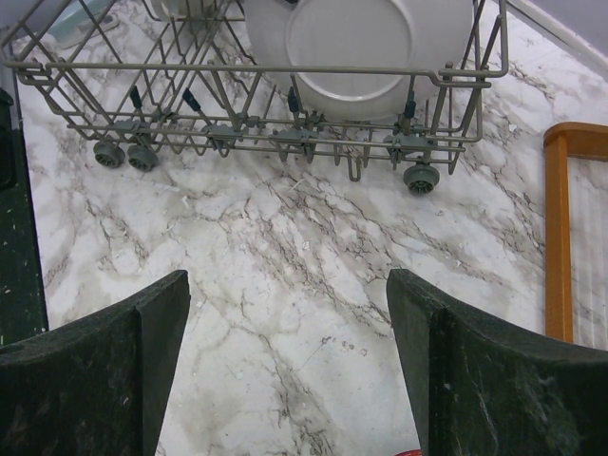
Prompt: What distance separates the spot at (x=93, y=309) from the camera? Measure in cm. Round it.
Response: Approx. 39 centimetres

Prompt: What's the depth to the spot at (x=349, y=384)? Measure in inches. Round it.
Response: Approx. 13 inches

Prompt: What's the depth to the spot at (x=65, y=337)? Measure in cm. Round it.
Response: Approx. 8 centimetres

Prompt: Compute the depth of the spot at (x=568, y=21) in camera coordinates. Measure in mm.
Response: Approx. 510 millimetres

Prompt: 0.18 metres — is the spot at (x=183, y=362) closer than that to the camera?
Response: No

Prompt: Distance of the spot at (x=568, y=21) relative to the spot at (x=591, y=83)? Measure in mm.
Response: Approx. 118 millimetres

